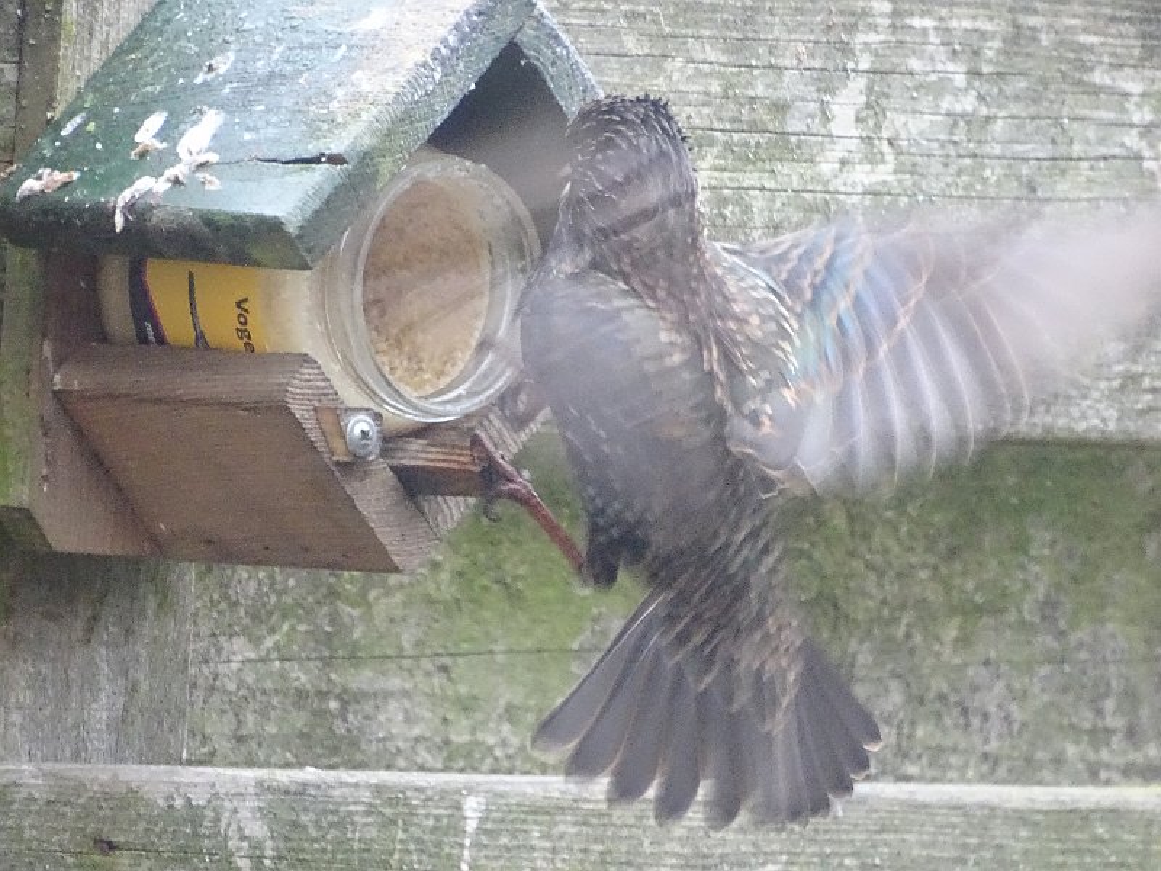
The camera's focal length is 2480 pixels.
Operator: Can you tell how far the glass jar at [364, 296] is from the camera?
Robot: 65.4 centimetres
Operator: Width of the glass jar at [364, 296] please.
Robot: 6.1 centimetres
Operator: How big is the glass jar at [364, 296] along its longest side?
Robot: 11.2 centimetres
